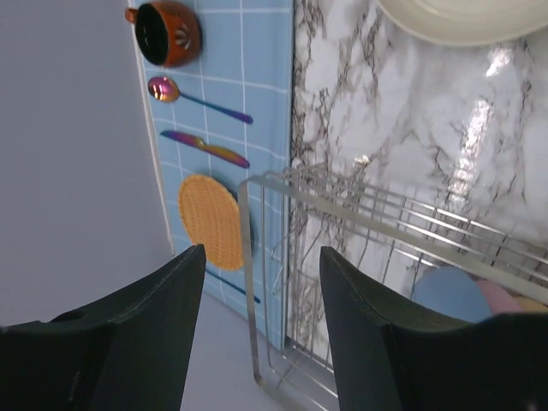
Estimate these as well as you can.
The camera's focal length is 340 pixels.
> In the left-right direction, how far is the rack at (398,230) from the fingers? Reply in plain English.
In the left-right direction, the rack at (398,230) is displaced from the claw by 101 millimetres right.
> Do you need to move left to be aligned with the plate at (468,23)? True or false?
False.
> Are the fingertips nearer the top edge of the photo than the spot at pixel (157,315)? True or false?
True.
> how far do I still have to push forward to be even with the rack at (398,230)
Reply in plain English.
The along-axis distance from the fingertips to the rack at (398,230) works out to 72 millimetres.
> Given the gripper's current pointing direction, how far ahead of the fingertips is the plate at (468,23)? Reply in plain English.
The forward distance from the fingertips along the gripper's pointing direction to the plate at (468,23) is 203 millimetres.
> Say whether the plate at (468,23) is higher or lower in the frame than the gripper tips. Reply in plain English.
The plate at (468,23) is higher in the frame.
